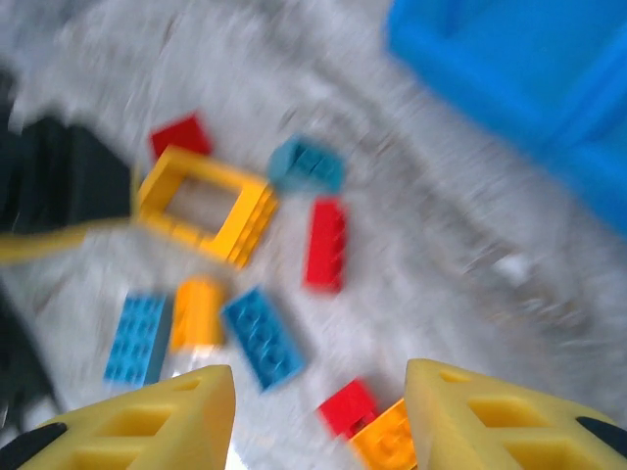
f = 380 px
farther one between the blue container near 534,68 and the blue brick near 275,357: blue container
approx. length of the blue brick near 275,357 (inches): 2.5
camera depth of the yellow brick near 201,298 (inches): 10.2
